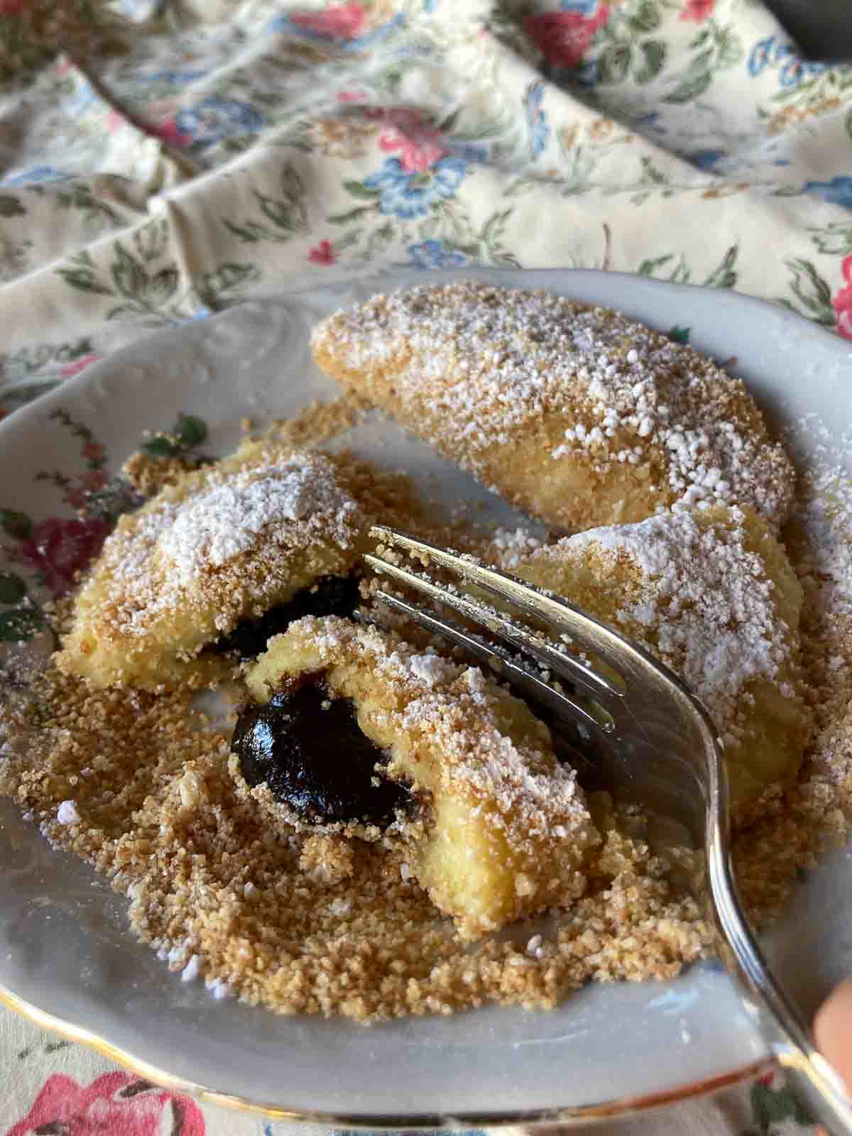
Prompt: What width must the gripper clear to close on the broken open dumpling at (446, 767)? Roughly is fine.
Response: 4 centimeters

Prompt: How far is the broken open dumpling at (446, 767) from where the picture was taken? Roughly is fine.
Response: 19 centimeters

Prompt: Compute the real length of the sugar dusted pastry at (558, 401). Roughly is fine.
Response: 9 centimeters

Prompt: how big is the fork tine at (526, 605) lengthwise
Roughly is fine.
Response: 5 centimeters

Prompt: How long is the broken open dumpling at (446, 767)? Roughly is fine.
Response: 6 centimeters

